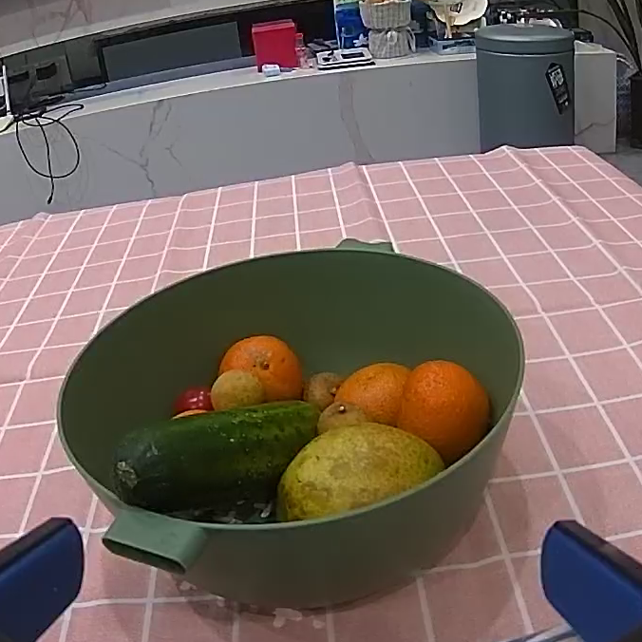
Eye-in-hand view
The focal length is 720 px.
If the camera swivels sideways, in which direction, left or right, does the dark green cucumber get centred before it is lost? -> left
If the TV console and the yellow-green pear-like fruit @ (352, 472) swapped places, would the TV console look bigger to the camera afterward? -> yes
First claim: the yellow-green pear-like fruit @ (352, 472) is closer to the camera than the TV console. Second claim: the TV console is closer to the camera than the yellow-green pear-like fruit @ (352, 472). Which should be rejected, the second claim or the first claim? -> the second claim
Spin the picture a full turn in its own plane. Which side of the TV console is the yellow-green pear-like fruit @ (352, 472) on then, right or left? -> right
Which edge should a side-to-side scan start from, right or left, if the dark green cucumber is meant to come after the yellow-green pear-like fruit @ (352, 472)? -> right
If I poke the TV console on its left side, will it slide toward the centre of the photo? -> yes
